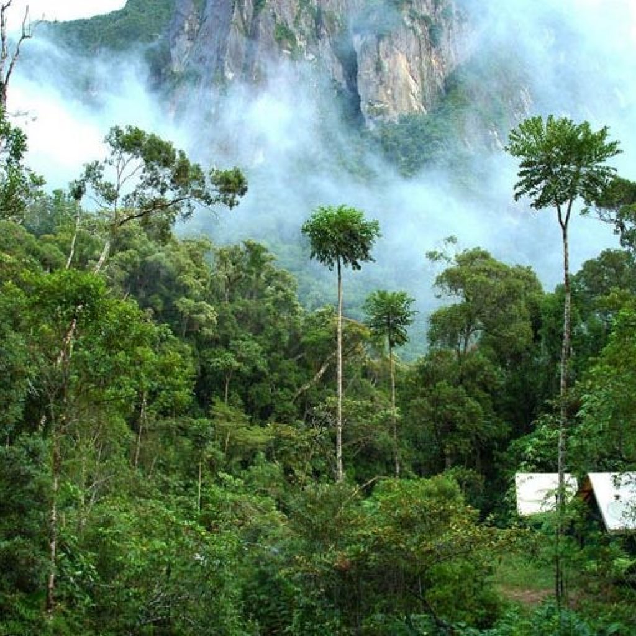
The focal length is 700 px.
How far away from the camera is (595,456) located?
38.1 feet

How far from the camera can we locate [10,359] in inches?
366

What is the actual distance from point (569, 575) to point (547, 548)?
5.45 ft

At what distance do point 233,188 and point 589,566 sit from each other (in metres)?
10.7

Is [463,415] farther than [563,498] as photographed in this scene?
Yes

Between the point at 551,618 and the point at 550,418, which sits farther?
the point at 550,418

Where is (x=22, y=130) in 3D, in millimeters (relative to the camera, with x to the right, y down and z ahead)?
(-4016, -2555, 9539)

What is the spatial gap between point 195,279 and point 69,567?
26.3 m

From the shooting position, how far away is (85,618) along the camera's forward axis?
8672 mm

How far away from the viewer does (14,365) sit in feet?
30.9

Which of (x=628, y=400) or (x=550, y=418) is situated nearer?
(x=628, y=400)

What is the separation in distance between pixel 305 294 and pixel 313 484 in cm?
4801

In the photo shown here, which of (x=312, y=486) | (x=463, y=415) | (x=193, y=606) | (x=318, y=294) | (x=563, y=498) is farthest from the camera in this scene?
(x=318, y=294)

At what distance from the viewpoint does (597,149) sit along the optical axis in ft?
44.1

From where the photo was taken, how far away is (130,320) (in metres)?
9.57

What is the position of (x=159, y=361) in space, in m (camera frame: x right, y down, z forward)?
(-2.70, 0.73, 11.95)

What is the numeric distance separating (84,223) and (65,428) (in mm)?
15877

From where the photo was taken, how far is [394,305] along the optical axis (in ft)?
84.3

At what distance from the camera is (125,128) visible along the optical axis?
15.8 meters

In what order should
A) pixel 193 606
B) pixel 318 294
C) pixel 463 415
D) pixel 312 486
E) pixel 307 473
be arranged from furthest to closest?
pixel 318 294, pixel 463 415, pixel 307 473, pixel 312 486, pixel 193 606

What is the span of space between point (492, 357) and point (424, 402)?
416 centimetres

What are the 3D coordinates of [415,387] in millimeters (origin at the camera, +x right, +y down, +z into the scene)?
(3923, 2820, 28312)

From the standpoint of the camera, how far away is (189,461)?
2530 cm
